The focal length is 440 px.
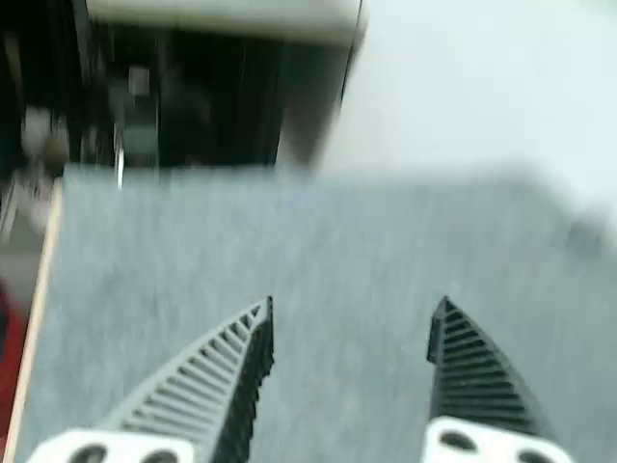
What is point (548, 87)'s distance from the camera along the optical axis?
595mm

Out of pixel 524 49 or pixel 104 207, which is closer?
pixel 104 207

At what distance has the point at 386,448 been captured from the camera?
0.266 metres

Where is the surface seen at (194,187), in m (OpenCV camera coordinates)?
(-0.085, -0.032, 0.359)

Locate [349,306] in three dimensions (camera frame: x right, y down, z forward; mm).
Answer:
(39, 60, 330)

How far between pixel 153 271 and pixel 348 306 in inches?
5.60

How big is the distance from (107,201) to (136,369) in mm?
130

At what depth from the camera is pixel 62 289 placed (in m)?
0.266

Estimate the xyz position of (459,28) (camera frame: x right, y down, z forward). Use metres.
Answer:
(0.266, -0.328, 0.727)

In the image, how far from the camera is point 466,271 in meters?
0.405

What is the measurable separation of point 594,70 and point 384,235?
0.383 m

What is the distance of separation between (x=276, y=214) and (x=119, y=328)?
0.157 metres

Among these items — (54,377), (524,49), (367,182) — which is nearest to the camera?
(54,377)

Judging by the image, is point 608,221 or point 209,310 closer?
point 209,310

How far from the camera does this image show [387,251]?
386mm

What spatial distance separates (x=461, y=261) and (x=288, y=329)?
19.9cm

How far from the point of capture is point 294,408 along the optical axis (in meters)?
0.264

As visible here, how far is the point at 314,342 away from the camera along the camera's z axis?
299 mm

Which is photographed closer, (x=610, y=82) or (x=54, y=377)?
(x=54, y=377)

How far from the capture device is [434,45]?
772 millimetres

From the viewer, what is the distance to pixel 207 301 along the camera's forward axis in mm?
293

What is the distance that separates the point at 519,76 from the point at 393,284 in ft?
1.466

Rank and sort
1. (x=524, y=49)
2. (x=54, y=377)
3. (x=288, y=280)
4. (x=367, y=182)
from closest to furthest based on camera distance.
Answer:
(x=54, y=377) → (x=288, y=280) → (x=367, y=182) → (x=524, y=49)
